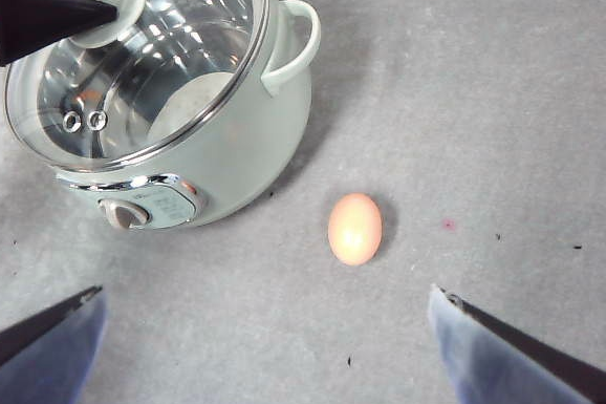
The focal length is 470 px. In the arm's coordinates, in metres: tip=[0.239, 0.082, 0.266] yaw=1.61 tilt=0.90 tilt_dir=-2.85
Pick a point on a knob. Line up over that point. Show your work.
Knob: at (125, 214)
Where the gripper would land: (380, 397)
Gap right in the picture ≈ -0.175 m
Gap up in the picture ≈ 0.129 m
Picture right, in the arm's axes = (cos(yaw), sin(yaw)) = (cos(1.61), sin(1.61)) = (-0.039, 0.999)
Picture up, in the arm's axes = (-sin(yaw), cos(yaw)) = (-0.999, -0.039)
Move = gap right × picture right + gap up × picture up = -0.175 × (-0.039, 0.999) + 0.129 × (-0.999, -0.039) = (-0.122, -0.180) m
Target = tip + move = (0.239, 0.082) + (-0.122, -0.180) = (0.117, -0.098) m
Length of the move = √((-0.122)² + (-0.180)²) = 0.217 m
Already lined up (within 0.02 m)? 0.217 ≥ 0.02, so no
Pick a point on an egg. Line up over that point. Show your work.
Egg: at (355, 221)
Where the gripper would land: (380, 397)
Gap right in the picture ≈ -0.002 m
Gap up in the picture ≈ 0.122 m
Picture right, in the arm's axes = (cos(yaw), sin(yaw)) = (cos(1.61), sin(1.61)) = (-0.039, 0.999)
Picture up, in the arm's axes = (-sin(yaw), cos(yaw)) = (-0.999, -0.039)
Move = gap right × picture right + gap up × picture up = -0.002 × (-0.039, 0.999) + 0.122 × (-0.999, -0.039) = (-0.122, -0.007) m
Target = tip + move = (0.239, 0.082) + (-0.122, -0.007) = (0.117, 0.075) m
Length of the move = √((-0.122)² + (-0.007)²) = 0.122 m
Already lined up (within 0.02 m)? 0.122 ≥ 0.02, so no
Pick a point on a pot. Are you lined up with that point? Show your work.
Pot: at (167, 113)
Where the gripper would land: (380, 397)
Gap right in the picture ≈ -0.187 m
Gap up in the picture ≈ 0.275 m
Picture right, in the arm's axes = (cos(yaw), sin(yaw)) = (cos(1.61), sin(1.61)) = (-0.039, 0.999)
Picture up, in the arm's axes = (-sin(yaw), cos(yaw)) = (-0.999, -0.039)
Move = gap right × picture right + gap up × picture up = -0.187 × (-0.039, 0.999) + 0.275 × (-0.999, -0.039) = (-0.267, -0.198) m
Target = tip + move = (0.239, 0.082) + (-0.267, -0.198) = (-0.028, -0.116) m
Length of the move = √((-0.267)² + (-0.198)²) = 0.332 m
Lined up (within 0.02 m)? 0.332 ≥ 0.02, so no
